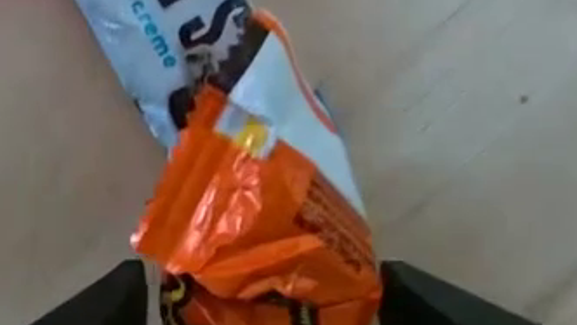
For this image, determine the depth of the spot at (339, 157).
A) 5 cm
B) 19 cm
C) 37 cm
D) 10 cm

D) 10 cm

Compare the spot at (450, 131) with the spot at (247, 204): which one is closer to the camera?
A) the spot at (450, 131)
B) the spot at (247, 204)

B) the spot at (247, 204)

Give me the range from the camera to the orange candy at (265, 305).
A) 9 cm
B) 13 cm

A) 9 cm

